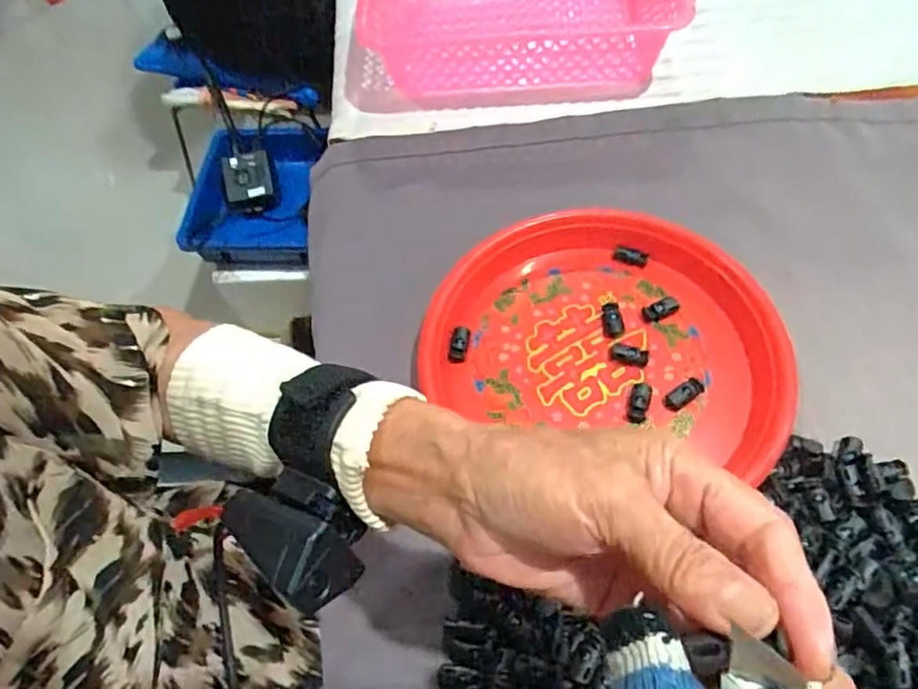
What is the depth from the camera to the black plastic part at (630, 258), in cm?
49.9
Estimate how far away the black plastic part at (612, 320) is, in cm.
46.1
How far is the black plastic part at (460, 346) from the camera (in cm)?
46.1
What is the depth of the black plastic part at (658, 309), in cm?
46.2
